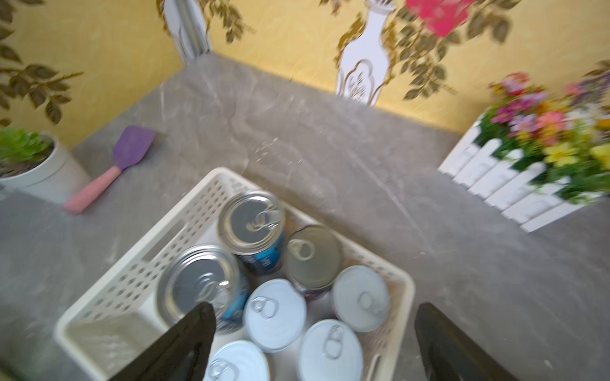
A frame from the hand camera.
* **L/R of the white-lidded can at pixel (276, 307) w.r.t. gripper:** left
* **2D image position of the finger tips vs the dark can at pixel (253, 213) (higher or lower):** lower
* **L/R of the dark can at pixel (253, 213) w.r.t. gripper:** left
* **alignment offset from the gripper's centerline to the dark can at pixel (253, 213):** left: 7.6 centimetres and down: 5.9 centimetres
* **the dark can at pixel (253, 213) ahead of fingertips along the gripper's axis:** 17.3 centimetres
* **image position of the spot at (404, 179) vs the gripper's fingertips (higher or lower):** higher
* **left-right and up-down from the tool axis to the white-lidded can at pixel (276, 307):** left: 4.3 centimetres and down: 15.1 centimetres
